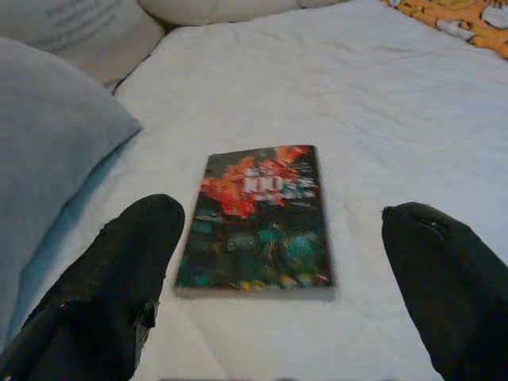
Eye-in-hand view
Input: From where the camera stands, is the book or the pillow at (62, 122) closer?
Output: The book is closer.
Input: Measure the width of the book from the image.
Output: 13.8 centimetres or so.
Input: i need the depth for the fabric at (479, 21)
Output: About 70.5 centimetres from the camera.
